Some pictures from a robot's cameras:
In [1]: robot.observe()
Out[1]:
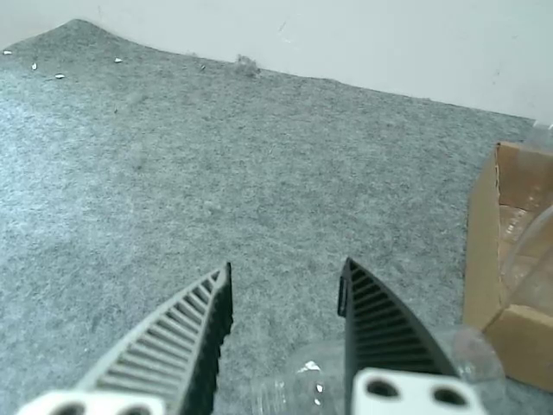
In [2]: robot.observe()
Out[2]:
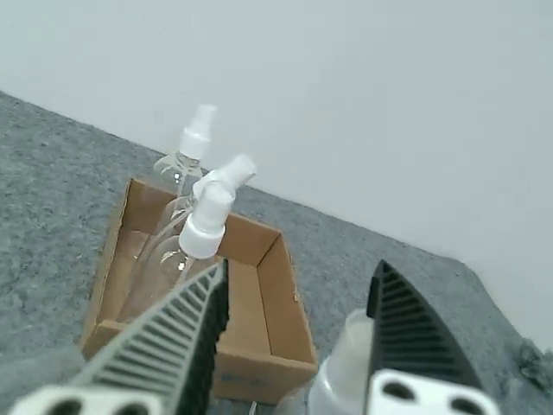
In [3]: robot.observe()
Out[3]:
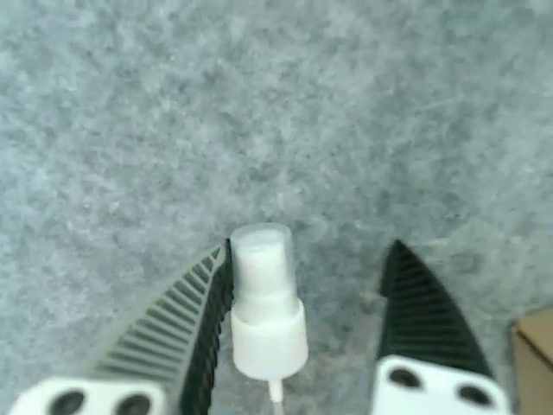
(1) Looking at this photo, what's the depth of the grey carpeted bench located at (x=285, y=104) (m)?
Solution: 0.115
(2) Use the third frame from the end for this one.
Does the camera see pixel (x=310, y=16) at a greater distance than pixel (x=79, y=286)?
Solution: Yep
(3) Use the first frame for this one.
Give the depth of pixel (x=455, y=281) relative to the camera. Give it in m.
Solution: 0.302
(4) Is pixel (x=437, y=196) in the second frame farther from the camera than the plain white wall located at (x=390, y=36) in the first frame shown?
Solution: Yep
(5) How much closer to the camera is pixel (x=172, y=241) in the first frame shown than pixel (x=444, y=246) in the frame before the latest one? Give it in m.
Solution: 0.473
